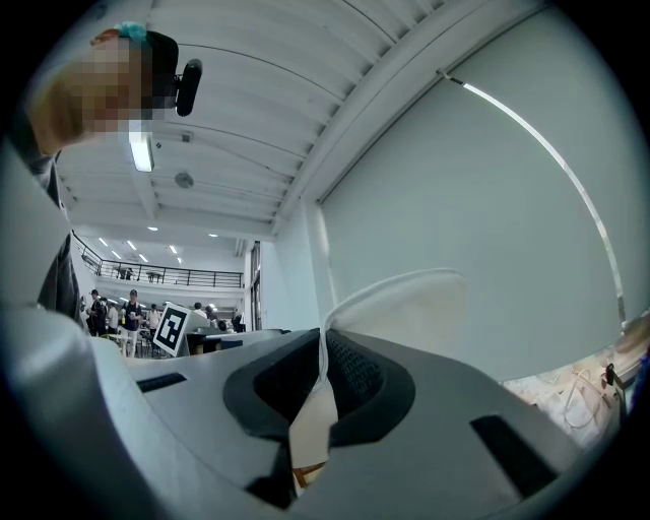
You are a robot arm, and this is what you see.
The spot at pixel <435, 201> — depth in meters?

~0.71 meters

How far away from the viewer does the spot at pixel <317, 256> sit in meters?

~1.42 meters

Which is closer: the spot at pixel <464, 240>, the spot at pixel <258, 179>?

the spot at pixel <464, 240>

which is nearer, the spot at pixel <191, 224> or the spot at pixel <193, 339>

the spot at pixel <193, 339>

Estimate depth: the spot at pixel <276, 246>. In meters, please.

~2.35 meters

